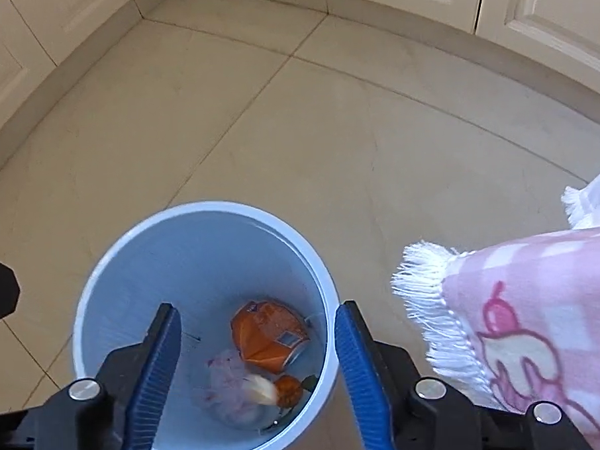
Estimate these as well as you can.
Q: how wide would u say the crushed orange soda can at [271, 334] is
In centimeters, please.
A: about 9.4 centimeters
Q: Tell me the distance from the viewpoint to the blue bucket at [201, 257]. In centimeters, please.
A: about 43.6 centimeters
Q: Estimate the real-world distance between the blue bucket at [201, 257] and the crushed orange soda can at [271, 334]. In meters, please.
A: about 0.139 meters
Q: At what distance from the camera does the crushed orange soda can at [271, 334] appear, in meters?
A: about 0.489 meters
